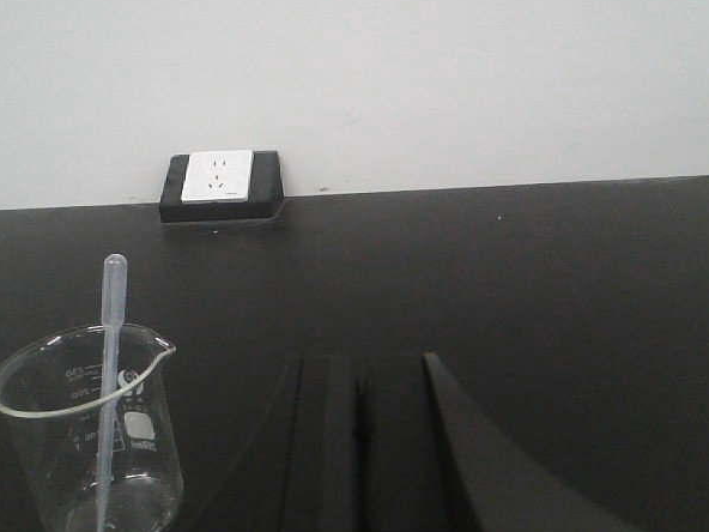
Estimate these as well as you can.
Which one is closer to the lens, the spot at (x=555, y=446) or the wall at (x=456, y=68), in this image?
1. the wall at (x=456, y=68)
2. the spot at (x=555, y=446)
2.
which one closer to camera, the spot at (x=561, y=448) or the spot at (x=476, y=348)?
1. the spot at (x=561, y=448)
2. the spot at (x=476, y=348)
1.
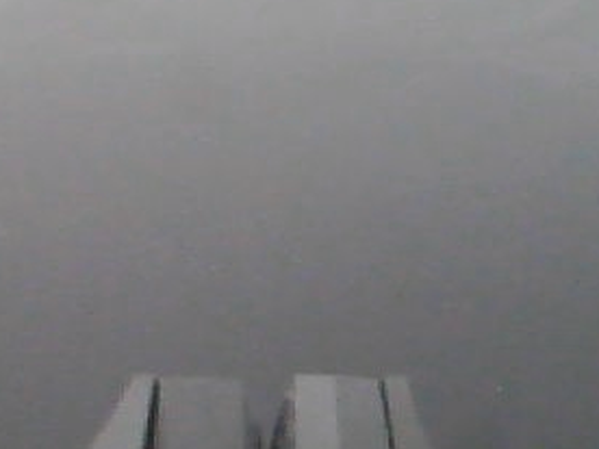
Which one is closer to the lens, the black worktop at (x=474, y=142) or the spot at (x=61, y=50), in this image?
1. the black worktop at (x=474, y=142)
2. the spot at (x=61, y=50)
1.
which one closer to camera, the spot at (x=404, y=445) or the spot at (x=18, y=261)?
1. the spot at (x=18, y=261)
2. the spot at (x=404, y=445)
2.
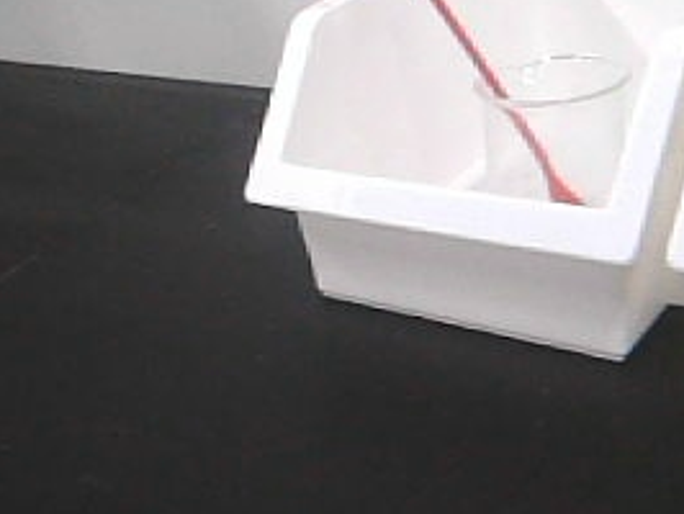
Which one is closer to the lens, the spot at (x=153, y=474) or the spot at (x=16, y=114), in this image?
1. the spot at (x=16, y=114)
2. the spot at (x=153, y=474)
2.
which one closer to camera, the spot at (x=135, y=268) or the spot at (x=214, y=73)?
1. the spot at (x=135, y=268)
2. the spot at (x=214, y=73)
1.
